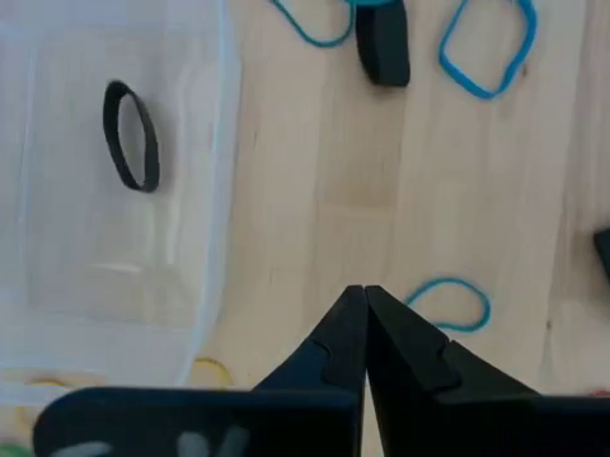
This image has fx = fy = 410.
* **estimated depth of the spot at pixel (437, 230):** 237 mm
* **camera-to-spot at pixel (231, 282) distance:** 242 mm
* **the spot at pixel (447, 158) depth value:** 236 mm
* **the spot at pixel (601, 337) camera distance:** 234 mm
